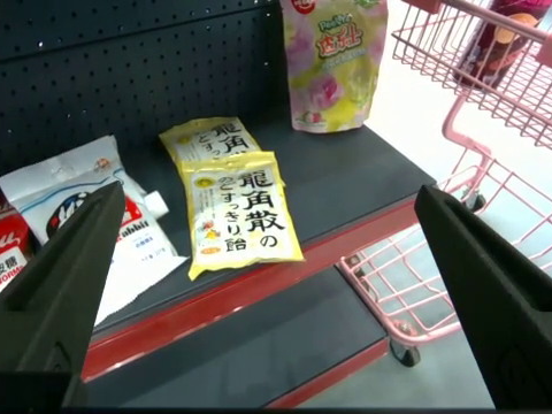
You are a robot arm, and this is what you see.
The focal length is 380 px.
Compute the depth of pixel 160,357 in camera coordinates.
The depth is 73.5cm.

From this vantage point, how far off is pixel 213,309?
42.7cm from the camera.

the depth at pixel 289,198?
Depth: 52.0cm.

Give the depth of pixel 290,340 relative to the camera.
Roughly 78.5cm.

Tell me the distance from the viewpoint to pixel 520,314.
Close to 8.3cm.

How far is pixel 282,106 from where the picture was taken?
67.4cm from the camera.

